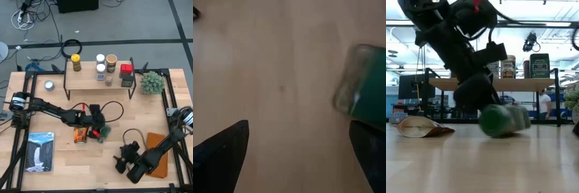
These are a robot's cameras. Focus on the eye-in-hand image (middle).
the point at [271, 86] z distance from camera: 0.170 m.
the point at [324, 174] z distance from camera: 0.130 m.
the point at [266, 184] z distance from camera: 0.144 m.
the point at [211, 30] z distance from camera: 0.233 m.
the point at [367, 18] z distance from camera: 0.151 m.
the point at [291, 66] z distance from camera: 0.167 m.
